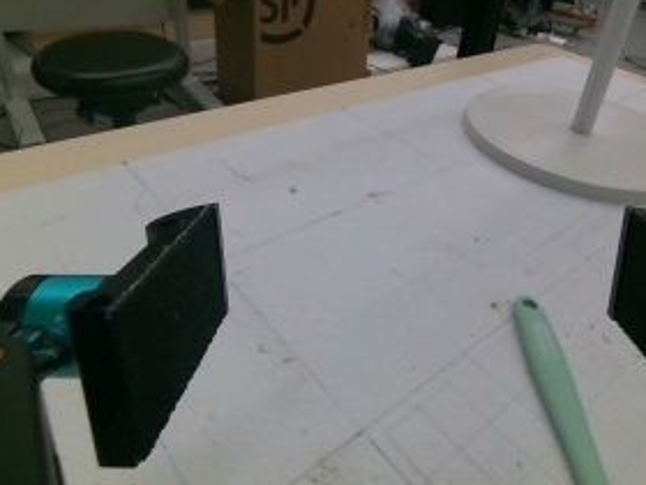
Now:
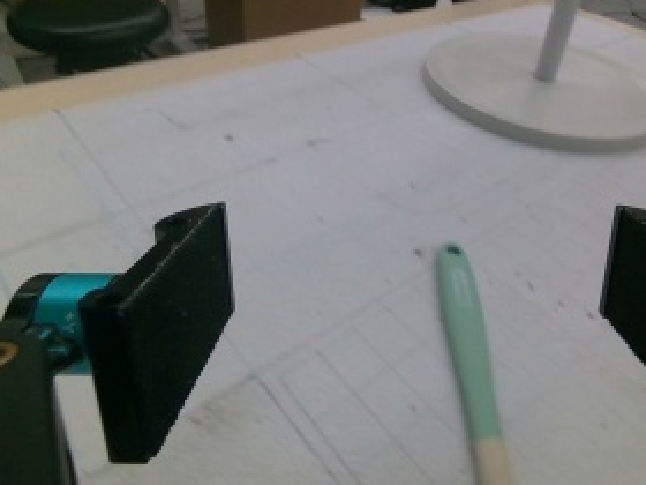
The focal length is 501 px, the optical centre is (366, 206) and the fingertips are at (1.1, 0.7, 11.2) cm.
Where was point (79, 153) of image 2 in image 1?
[152, 205]
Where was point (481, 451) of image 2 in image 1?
out of view
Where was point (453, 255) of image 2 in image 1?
[529, 308]
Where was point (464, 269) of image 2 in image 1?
[544, 322]
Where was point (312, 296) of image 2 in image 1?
[402, 351]
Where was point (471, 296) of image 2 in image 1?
[556, 350]
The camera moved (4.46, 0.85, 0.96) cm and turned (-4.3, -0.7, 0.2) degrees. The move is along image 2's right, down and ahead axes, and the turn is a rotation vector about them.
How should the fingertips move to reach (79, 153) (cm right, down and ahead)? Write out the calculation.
Same point in image 1: (152, 205)
Lens distortion: small
Without the rotation = (152, 205) rotated by (4.3, 0.7, -0.2) degrees = (159, 168)
Disparity in x = 159 - 79 = 80 px
Pixels from centre = 159 - 366 = -207 px
Depth = (focal length * move right - pixels from centre * move ahead) / disparity = (501 * 4.46 - (-207) * 0.96) / 80 = (2234.46 - (-198.72)) / 80 = 2433.18 / 80 = 30.4 cm
Right of the camera: about -17.6 cm
Down from the camera: about -3.2 cm
Offset = (right, down, depth) - fingertips = (-17.6, -3.2, 30.4) - (1.1, 0.7, 11.2) = (-18.7, -3.9, 19.2) cm
Between the fingers? no
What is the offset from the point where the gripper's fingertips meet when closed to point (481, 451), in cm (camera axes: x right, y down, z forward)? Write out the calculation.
Same point in image 1: out of view, so can't triangulate
Depth by eye: about 17.9 cm
Right of the camera = (x - centre x) * depth / focal length = (481 - 366) * 17.9 / 501 = 4.1 cm
Down from the camera = (y - centre y) * depth / focal length = (451 - 206) * 17.9 / 501 = 8.8 cm
Offset = (right, down, depth) - fingertips = (4.1, 8.8, 17.9) - (1.1, 0.7, 11.2) = (3.0, 8.1, 6.7) cm
Between the fingers? no
